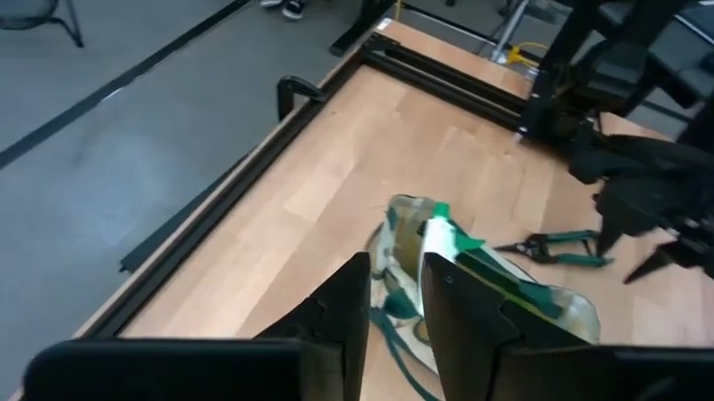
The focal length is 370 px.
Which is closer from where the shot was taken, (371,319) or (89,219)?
(371,319)

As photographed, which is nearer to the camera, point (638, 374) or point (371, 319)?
point (638, 374)

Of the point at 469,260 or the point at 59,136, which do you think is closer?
the point at 469,260

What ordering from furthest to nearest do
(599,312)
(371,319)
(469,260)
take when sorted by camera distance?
(599,312) → (371,319) → (469,260)

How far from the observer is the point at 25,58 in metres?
1.702

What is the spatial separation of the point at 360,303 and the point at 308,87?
540 mm

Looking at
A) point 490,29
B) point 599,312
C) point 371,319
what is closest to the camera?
point 371,319

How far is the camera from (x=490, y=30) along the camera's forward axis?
241.4 cm

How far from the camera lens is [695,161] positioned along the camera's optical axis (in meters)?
0.308

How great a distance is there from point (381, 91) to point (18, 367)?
127.5 cm

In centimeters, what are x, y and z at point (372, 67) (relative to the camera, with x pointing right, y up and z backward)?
(2.9, 24.7, -67.9)

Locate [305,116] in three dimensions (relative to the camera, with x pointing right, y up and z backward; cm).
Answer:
(-8.0, 13.0, -56.6)

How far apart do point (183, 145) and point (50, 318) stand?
769mm

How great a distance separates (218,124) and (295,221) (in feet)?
4.399

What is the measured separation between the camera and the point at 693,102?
710 millimetres

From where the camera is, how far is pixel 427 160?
57.1cm

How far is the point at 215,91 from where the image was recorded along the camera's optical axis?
175.9cm

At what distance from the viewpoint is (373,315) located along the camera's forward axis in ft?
1.349

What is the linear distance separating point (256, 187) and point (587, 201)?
0.508 metres

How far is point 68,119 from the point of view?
1.545 metres

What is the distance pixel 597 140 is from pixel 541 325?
0.679 m

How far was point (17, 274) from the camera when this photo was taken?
1.177 m

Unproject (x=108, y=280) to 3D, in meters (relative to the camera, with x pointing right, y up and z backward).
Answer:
(-0.826, -0.266, -1.204)
